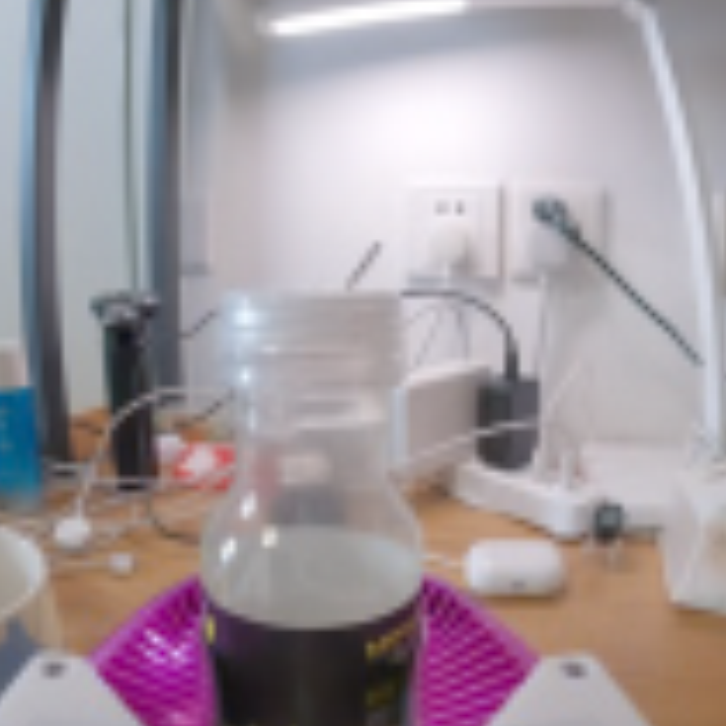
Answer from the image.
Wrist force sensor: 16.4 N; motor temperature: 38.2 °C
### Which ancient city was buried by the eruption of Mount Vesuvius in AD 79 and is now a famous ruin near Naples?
Pompeii

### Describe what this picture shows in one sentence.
An uncapped clear plastic bottle with a dark label stands in front of a purple basket on a cluttered wooden desk, with cables, a power strip and wall sockets behind it.

### Which is nearer to the camera, would you say: point (342, 17) or point (169, 349)? Return JSON.
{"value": "point (342, 17)"}

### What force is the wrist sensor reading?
The wrist force sensor reads 16.4 N.

### Tell me how far it is between point (169, 349) and the point at (10, 418). (in mm) Return JSON.
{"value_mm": 258}

### From this vantage point, how far off is the point at (10, 418) in mm? Return JSON.
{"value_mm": 362}

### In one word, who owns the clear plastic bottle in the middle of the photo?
Unknown

### i need the depth for point (445, 127)
(in mm) Return JSON.
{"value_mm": 504}

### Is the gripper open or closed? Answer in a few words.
It is open.

